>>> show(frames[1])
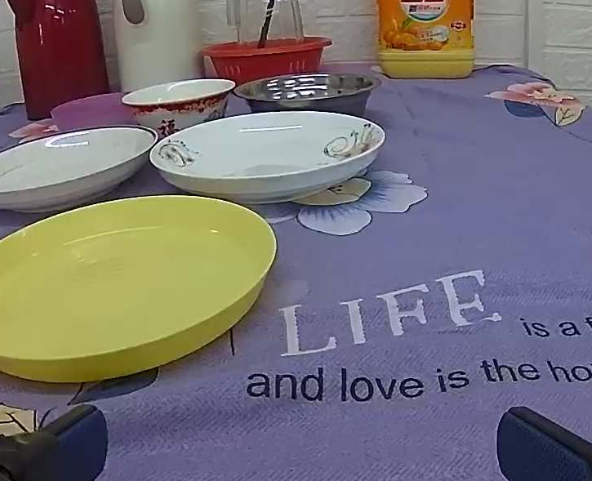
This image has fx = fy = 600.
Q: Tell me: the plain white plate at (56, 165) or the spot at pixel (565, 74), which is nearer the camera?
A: The plain white plate at (56, 165).
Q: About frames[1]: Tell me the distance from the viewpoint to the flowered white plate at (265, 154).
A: 50.6 cm.
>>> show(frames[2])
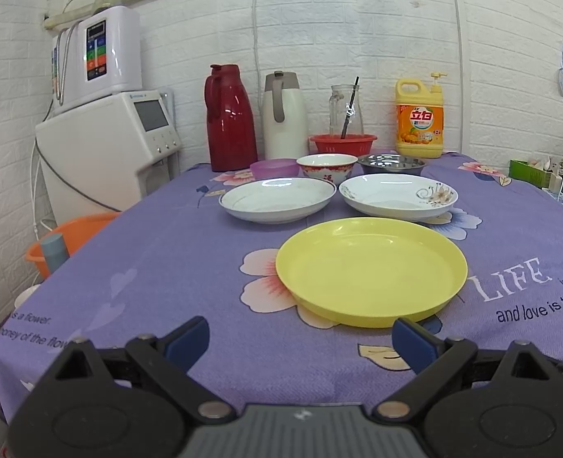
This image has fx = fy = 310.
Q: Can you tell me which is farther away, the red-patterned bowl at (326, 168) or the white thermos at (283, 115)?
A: The white thermos.
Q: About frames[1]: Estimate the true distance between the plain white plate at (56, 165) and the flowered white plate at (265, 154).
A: 19.2 cm.
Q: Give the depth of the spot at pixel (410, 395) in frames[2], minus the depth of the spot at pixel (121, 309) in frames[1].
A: -23.8 cm.
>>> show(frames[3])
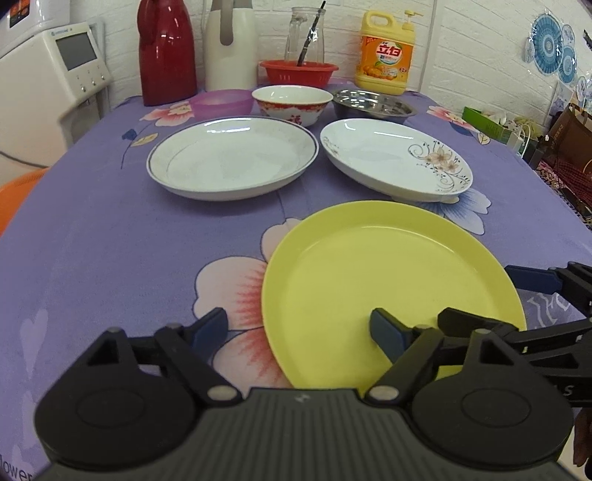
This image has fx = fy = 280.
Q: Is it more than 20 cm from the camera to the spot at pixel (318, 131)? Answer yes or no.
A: Yes.
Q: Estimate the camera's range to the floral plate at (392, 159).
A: 32.0 cm.
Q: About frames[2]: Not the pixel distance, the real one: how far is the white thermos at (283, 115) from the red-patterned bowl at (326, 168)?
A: 29.8 cm.
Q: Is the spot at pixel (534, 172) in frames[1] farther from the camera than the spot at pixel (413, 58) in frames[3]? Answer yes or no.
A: No.
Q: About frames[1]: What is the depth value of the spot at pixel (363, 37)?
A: 94.0 cm.
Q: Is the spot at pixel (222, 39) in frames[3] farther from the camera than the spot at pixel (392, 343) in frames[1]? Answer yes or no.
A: Yes.
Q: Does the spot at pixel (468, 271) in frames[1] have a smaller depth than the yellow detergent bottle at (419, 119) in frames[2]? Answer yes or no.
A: Yes.
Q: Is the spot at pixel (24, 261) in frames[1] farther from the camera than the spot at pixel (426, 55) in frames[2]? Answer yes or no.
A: No.
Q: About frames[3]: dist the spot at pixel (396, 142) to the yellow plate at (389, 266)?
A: 22.2 cm.
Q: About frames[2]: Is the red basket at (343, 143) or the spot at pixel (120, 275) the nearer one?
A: The spot at pixel (120, 275).
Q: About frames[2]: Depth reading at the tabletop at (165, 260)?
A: 34.5 cm.
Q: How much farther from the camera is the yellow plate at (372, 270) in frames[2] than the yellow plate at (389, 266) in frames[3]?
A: 9.0 cm.
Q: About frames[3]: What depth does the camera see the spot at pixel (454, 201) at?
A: 27.1 cm.
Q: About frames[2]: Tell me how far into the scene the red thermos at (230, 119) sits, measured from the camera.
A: 77.3 cm.
